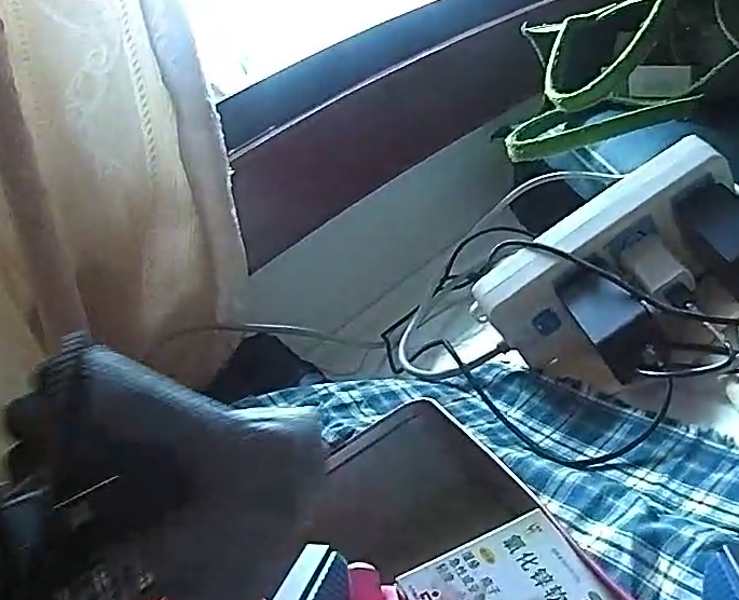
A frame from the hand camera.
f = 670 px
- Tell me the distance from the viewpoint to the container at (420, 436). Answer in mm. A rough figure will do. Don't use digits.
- two hundred eighty-eight millimetres
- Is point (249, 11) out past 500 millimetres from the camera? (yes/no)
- yes
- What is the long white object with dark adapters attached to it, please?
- It is a power strip with several plugs in it.
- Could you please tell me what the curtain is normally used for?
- Covering a window
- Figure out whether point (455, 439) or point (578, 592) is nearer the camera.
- point (578, 592)
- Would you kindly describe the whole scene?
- A cluttered surface by a bright window holds a blue and white plaid cloth, a box with Chinese writing and a tangle of electrical cables. Pale yellowish fabric hangs on the left, and something with bright green straps or edging is at the upper right. A blurry grey object is in the lower left.
